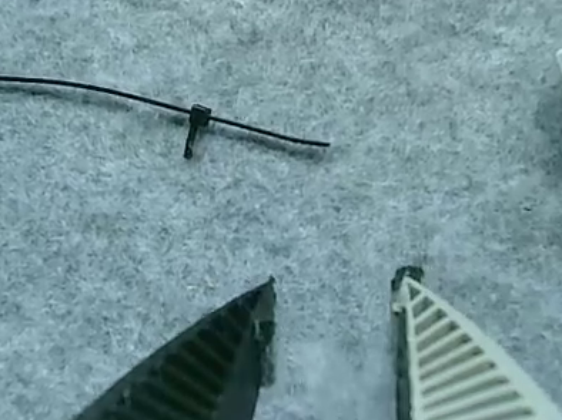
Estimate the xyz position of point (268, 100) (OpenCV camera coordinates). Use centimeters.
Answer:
(-0.3, -2.8, 16.6)

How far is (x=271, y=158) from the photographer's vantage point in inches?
6.49

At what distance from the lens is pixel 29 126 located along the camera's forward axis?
0.179m

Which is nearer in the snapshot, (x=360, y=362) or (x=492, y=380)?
(x=492, y=380)

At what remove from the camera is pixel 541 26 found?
0.155 metres

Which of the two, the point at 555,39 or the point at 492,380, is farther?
the point at 555,39

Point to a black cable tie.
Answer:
(200, 117)

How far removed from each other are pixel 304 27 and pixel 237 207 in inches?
1.95

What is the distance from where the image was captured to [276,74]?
0.167 meters

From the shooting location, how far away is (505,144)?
0.154m

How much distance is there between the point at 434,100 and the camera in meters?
0.158

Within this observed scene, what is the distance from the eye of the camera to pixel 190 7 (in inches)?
6.82

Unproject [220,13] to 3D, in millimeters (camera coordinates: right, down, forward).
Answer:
(-16, -52, 171)

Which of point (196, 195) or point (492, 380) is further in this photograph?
point (196, 195)

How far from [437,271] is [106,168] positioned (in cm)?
9.0

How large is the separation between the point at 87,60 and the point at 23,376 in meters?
0.087

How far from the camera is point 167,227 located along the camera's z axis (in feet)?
0.553
